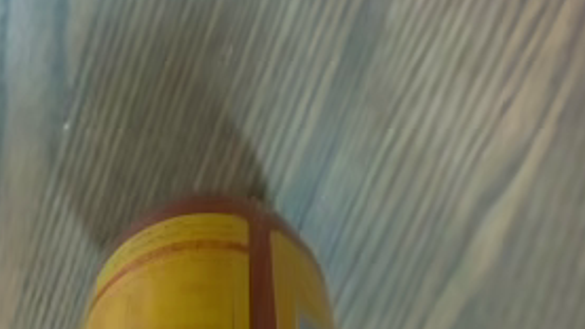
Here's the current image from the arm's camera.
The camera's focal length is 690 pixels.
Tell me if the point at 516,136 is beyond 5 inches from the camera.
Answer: Yes.
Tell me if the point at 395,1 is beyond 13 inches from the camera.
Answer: No.
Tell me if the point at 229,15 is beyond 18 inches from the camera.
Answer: No.
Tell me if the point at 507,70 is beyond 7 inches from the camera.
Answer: Yes.
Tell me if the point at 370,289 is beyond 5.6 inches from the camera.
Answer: Yes.
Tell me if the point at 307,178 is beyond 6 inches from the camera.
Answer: Yes.
